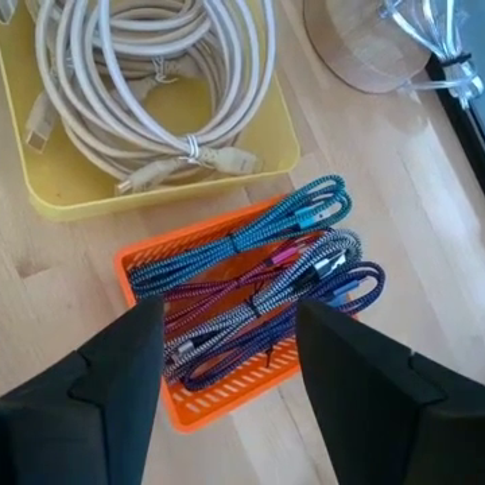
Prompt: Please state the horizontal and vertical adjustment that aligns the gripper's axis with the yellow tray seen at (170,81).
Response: left: 2.9 centimetres, then up: 5.1 centimetres

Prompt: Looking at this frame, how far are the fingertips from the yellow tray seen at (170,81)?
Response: 27.9 centimetres

